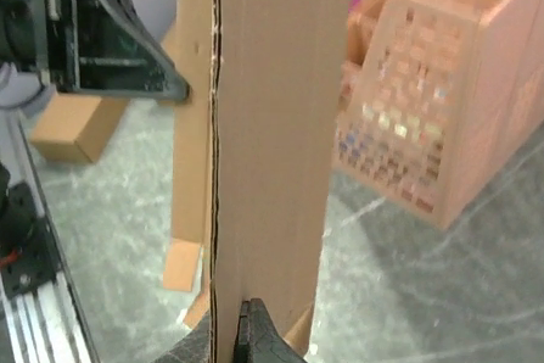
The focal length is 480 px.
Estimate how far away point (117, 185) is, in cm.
70.2
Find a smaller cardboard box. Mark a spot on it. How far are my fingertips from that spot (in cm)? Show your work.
Where the fingertips would meet: at (249, 303), depth: about 14.9 cm
Smaller cardboard box: at (73, 130), depth: about 70.9 cm
Ahead = object depth - fingertip depth = 70.9 - 14.9 = 56.0 cm
Right of the fingertips: about -27.4 cm
Down from the fingertips: about -19.2 cm
Distance = sqrt(ahead^2 + right^2 + down^2) = sqrt(56.0^2 + (-27.4)^2 + (-19.2)^2) = 65.2 cm
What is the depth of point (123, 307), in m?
0.594
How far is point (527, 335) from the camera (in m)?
0.475
